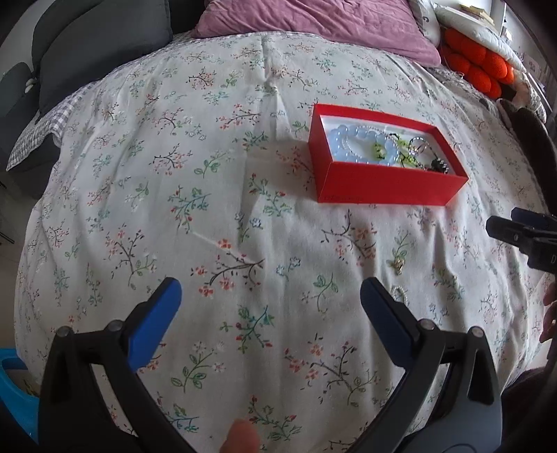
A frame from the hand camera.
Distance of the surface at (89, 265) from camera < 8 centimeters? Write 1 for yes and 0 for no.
0
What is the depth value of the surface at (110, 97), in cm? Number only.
32.5
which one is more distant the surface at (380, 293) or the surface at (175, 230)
surface at (175, 230)
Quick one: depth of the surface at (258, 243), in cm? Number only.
18.1
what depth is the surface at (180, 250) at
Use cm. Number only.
17.6
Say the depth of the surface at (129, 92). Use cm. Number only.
32.2
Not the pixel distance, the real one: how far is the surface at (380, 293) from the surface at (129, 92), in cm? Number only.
51.8
